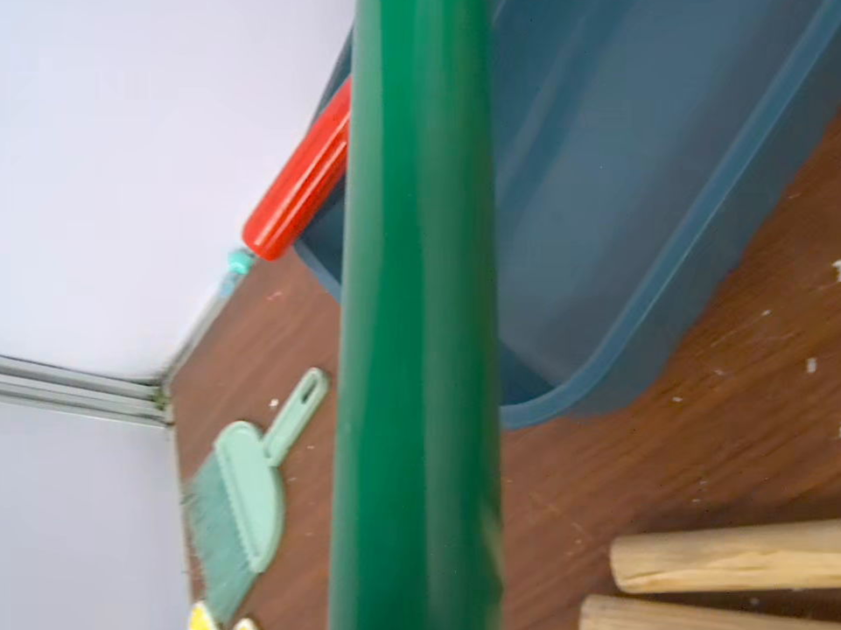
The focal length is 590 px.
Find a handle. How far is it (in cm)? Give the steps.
Pixel: (300, 406)
Endpoints: (265, 458), (322, 371)
Span in the image = sqrt((322 - 265)^2 + (458 - 371)^2) = 104 px
Real span: about 7.8 cm
Distance from the camera = focal length * real span / span in the image = 590 * 7.8 / 104 = 44.2 cm
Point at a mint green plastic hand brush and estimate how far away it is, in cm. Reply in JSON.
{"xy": [236, 493], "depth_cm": 45.2}
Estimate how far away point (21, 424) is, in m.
0.551
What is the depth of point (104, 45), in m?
0.391
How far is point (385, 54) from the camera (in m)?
0.084
